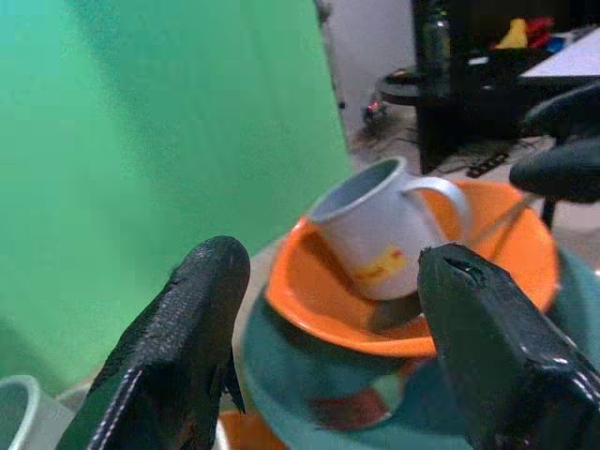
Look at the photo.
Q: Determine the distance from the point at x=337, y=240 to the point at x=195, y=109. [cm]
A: 16.9 cm
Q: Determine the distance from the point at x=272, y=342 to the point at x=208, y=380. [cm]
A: 20.4 cm
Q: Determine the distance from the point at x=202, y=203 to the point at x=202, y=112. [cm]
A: 8.0 cm
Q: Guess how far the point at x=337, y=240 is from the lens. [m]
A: 0.257 m
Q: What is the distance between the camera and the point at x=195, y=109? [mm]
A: 321 mm
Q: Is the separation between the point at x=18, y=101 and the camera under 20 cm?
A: No
